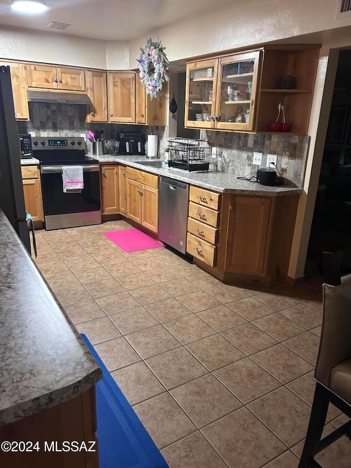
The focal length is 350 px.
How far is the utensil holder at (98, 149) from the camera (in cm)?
520.3
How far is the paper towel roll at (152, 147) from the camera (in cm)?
502.0
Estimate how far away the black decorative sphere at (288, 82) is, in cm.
303.3
